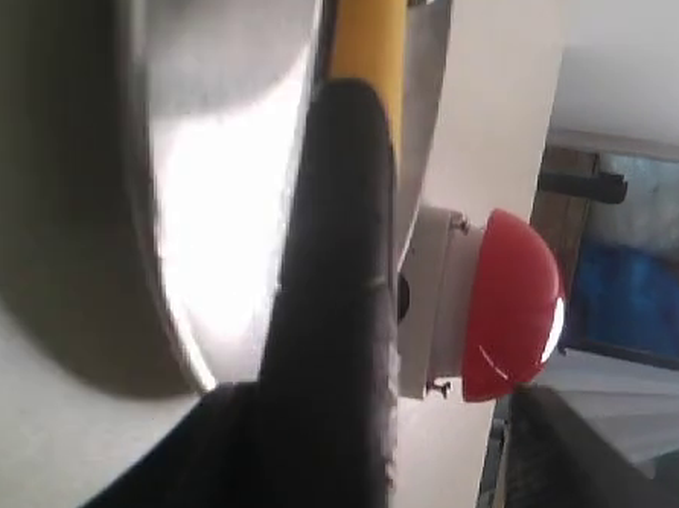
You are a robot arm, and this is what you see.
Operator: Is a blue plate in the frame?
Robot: No
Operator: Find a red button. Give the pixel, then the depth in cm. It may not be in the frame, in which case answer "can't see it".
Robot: (513,307), 31.7 centimeters
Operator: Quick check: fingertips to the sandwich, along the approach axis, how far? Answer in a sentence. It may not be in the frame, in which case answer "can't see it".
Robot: can't see it
